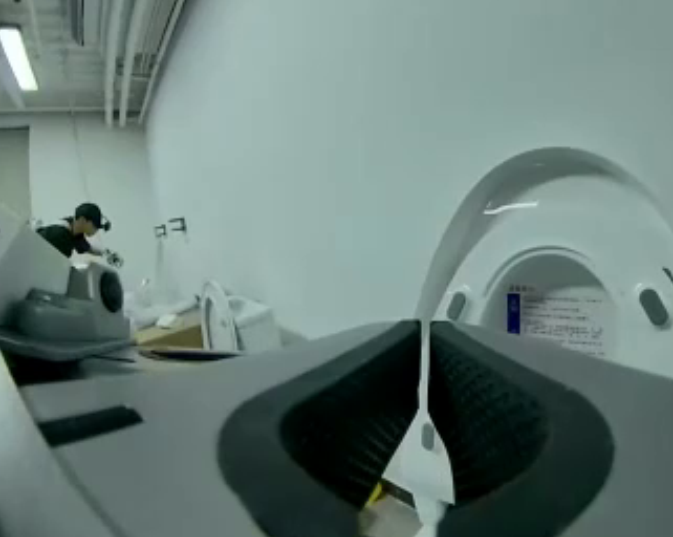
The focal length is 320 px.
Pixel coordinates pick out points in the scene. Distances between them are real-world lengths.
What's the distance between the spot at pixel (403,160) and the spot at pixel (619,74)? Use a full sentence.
From the spot at pixel (403,160) to the spot at pixel (619,74) it is 390 mm.
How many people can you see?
I can see one person.
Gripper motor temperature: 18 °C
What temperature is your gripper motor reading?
18 °C
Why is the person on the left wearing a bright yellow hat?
The hat the person is wearing is actually black, not bright yellow.
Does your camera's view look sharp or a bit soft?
A bit soft and blurry.
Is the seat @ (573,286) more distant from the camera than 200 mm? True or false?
true
